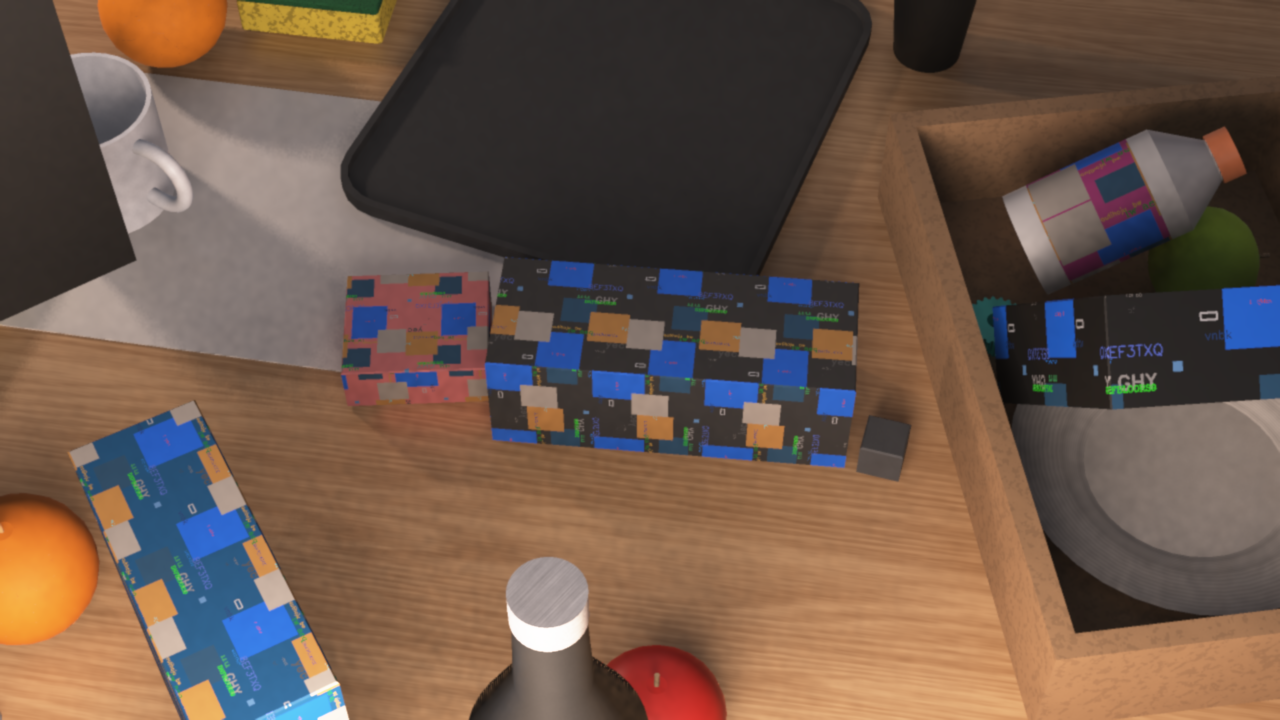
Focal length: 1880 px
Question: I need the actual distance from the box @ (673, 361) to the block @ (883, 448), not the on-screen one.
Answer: 0.131 meters

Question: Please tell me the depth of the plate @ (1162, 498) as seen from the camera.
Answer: 1.059 meters

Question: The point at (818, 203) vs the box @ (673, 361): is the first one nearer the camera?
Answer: nope

